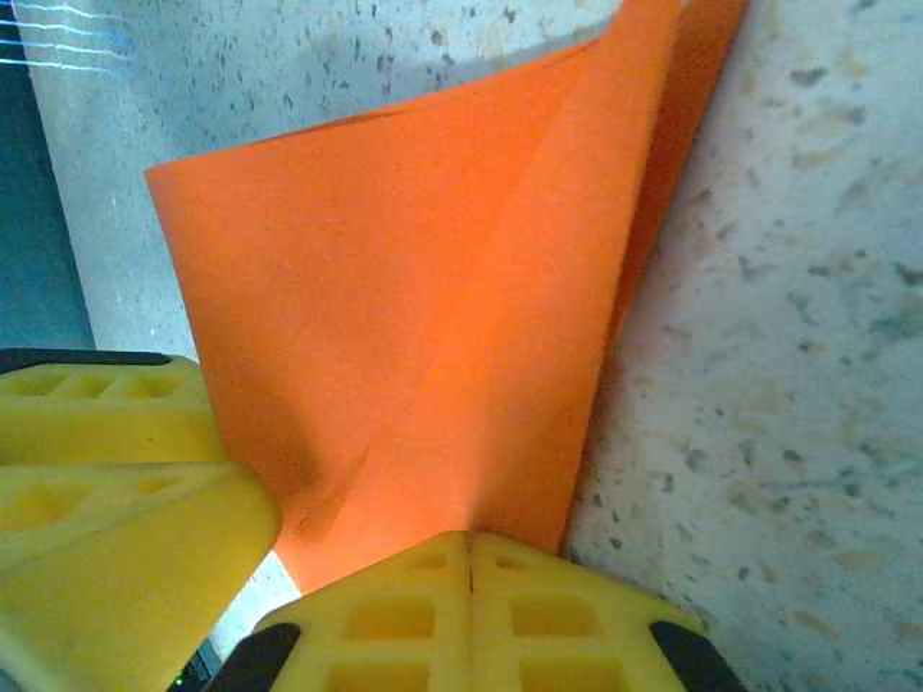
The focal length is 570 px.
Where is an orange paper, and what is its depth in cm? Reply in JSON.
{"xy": [398, 270], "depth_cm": 8.2}
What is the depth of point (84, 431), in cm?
10.5
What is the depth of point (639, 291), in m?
0.062
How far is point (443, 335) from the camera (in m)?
0.081
